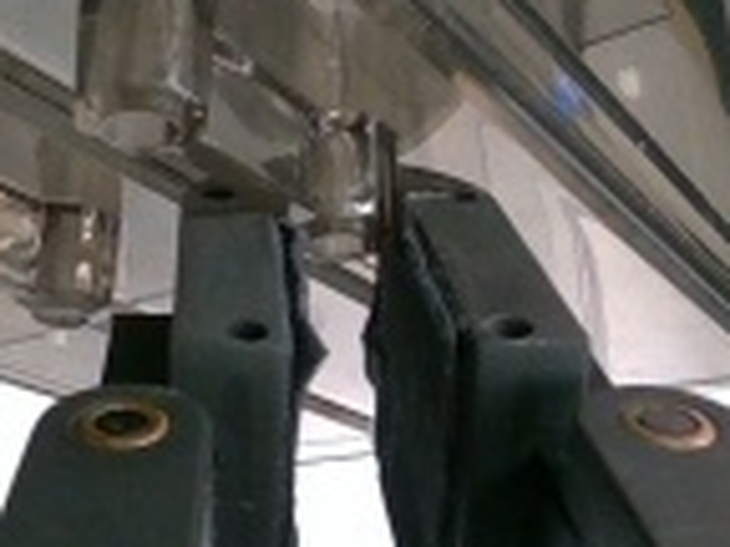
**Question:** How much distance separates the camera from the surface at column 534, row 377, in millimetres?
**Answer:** The depth is 80 millimetres.

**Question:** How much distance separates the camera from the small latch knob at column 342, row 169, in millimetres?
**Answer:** The depth is 92 millimetres.

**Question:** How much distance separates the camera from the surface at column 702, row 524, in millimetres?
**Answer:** The depth is 67 millimetres.

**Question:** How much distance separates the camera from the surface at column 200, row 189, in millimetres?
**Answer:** The depth is 96 millimetres.

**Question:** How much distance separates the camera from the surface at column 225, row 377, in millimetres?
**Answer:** The depth is 79 millimetres.

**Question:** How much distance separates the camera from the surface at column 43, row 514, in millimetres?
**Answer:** The depth is 64 millimetres.

